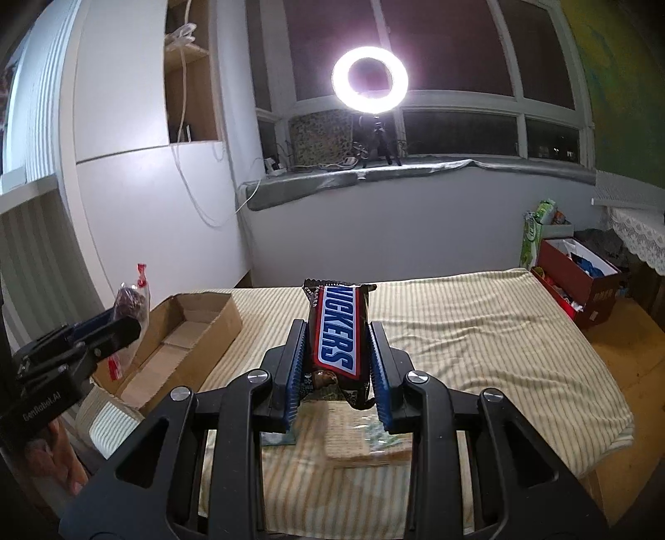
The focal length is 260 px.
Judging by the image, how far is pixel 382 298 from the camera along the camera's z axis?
1.446ft

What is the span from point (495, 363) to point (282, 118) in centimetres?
158.6

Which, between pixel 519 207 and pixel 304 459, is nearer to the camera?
pixel 304 459

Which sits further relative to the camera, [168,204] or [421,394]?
[168,204]

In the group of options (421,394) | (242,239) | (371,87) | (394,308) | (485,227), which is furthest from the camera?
(242,239)

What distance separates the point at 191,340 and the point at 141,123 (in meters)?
0.518

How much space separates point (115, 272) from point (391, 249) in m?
0.818

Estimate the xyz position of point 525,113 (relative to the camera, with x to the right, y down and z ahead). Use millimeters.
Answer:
(1275, -995, 1110)

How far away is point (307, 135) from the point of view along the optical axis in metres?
1.375

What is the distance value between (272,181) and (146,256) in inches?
20.72

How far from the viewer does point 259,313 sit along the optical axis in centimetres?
44.9

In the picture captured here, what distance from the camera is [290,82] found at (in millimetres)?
1288

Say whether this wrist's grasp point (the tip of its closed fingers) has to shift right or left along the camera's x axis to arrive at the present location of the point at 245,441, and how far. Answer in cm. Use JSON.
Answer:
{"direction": "left", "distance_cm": 2.3}

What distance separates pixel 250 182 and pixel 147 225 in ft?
1.660

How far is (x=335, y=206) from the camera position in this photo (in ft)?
2.785

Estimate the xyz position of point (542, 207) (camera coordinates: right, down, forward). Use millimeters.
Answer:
(756, -201, 684)

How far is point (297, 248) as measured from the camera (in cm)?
93.5

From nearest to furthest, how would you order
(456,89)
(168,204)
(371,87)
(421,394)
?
(421,394) → (168,204) → (371,87) → (456,89)

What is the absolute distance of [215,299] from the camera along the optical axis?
0.411 metres

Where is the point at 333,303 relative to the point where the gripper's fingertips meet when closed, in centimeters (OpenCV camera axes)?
(-0.1, -1.8, -1.3)

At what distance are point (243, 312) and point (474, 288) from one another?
0.427m

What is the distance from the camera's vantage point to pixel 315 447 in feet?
0.672

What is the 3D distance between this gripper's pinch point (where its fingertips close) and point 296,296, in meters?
0.363

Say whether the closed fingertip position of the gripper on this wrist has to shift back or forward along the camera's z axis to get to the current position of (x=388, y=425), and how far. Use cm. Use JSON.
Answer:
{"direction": "back", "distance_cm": 6.5}

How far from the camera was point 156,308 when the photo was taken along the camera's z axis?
385 mm

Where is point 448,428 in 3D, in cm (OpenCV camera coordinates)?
(3.0, 4.3, 5.2)

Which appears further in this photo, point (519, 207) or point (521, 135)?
point (521, 135)
